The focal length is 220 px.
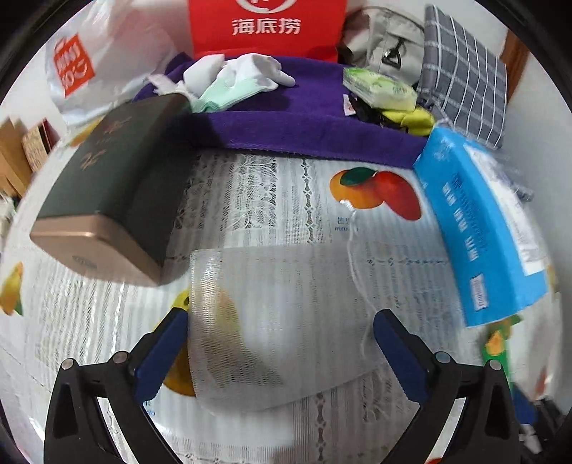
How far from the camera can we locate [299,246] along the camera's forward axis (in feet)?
0.439

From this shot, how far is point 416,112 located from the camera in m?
0.159

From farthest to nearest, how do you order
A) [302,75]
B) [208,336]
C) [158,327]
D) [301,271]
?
[302,75]
[301,271]
[208,336]
[158,327]

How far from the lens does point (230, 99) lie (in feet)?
0.487

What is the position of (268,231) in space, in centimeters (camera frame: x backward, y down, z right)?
(-13.7, -1.0, -0.9)

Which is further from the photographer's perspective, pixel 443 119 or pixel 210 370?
pixel 443 119

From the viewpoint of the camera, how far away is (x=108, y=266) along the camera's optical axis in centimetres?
8.8

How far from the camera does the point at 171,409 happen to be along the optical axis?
82 millimetres

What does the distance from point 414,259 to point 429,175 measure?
0.082 m

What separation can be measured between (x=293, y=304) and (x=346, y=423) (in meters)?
0.076

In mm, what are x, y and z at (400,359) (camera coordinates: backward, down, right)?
(-74, 47, 49)

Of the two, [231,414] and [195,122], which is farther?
[195,122]

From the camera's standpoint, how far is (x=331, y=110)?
0.686 feet

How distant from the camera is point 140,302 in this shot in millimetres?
109

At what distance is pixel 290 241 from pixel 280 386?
0.275 ft

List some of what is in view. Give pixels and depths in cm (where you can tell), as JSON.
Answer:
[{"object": "white plastic shopping bag", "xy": [100, 64]}, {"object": "translucent white mesh pouch", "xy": [279, 321]}, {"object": "small pale green tissue packet", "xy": [379, 87], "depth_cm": 14.7}, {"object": "purple fleece cloth", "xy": [304, 121], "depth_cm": 14.1}]

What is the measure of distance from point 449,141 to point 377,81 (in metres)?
0.089

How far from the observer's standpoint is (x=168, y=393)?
0.284 ft
